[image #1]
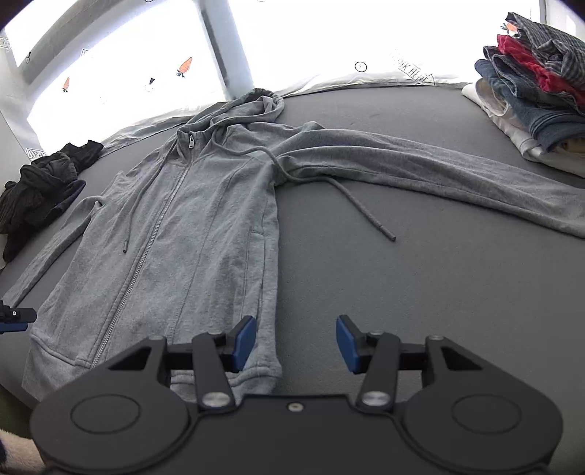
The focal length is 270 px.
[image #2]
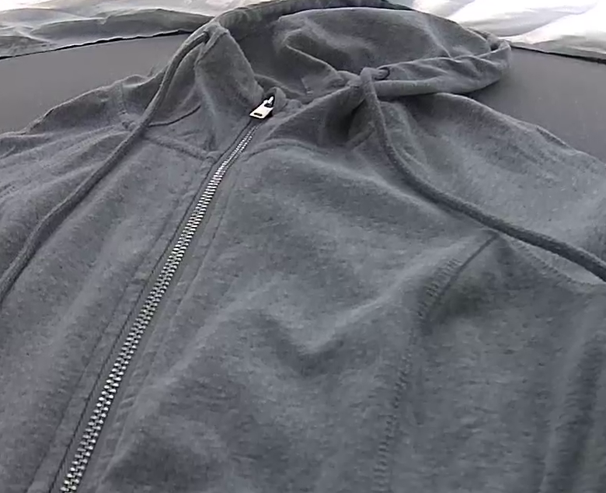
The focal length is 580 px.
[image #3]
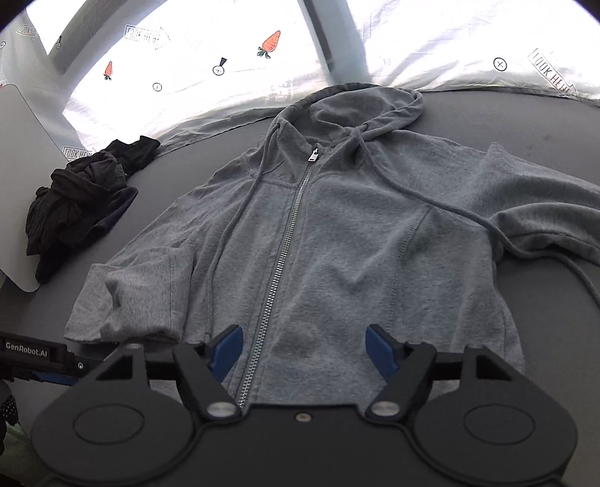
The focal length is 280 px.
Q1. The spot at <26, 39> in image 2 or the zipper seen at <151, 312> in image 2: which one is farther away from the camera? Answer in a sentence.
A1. Between the spot at <26, 39> in image 2 and the zipper seen at <151, 312> in image 2, the more distant from the lens is the spot at <26, 39> in image 2.

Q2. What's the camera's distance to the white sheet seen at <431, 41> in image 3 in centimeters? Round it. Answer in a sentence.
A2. In camera coordinates, the white sheet seen at <431, 41> in image 3 has a depth of 34 cm.

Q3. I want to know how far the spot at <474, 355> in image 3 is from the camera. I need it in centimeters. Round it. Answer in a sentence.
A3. Relative to the camera, the spot at <474, 355> in image 3 sits at a depth of 7 cm.

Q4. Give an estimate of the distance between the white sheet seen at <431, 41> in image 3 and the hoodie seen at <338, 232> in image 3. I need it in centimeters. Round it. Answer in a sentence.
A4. A straight line from the white sheet seen at <431, 41> in image 3 to the hoodie seen at <338, 232> in image 3 would be 43 cm long.

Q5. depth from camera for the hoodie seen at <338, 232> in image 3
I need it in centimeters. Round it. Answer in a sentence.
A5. The distance between the lens and the hoodie seen at <338, 232> in image 3 is 24 cm.

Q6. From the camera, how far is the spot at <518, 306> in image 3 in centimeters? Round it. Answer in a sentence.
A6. The spot at <518, 306> in image 3 lies at roughly 15 cm from the camera.

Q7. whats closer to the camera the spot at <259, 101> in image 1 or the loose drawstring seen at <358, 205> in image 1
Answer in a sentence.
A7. In the comparison between the spot at <259, 101> in image 1 and the loose drawstring seen at <358, 205> in image 1, the closer to the camera is the loose drawstring seen at <358, 205> in image 1.

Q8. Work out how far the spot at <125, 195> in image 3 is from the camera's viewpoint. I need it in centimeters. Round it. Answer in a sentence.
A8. Relative to the camera, the spot at <125, 195> in image 3 sits at a depth of 52 cm.

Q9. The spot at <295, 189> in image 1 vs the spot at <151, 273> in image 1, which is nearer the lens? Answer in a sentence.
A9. Depth-wise, of the spot at <295, 189> in image 1 and the spot at <151, 273> in image 1, the nearer is the spot at <151, 273> in image 1.

